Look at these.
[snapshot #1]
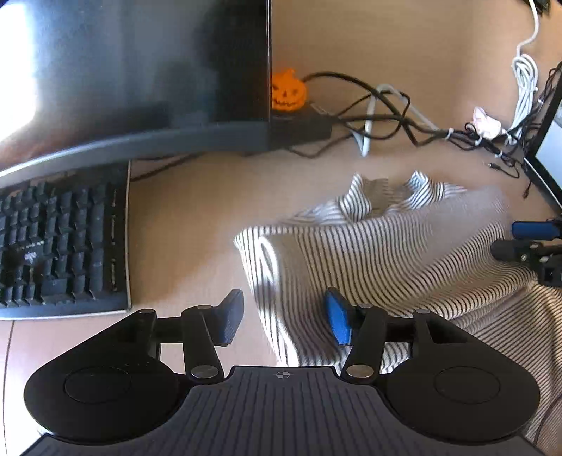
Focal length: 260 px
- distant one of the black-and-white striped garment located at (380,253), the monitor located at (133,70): The black-and-white striped garment
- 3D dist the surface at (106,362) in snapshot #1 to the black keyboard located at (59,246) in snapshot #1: 17 cm
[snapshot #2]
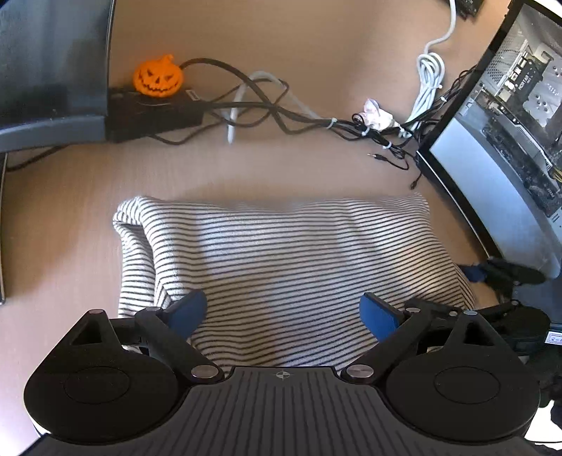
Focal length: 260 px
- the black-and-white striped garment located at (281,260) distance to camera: 17 cm
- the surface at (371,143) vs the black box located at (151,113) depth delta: 17 cm
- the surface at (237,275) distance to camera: 15 cm
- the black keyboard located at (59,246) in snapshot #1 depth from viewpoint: 16 cm
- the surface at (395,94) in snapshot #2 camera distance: 39 cm
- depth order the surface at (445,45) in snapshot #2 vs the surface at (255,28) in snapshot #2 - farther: The surface at (445,45) in snapshot #2
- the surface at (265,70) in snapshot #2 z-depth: 30 cm
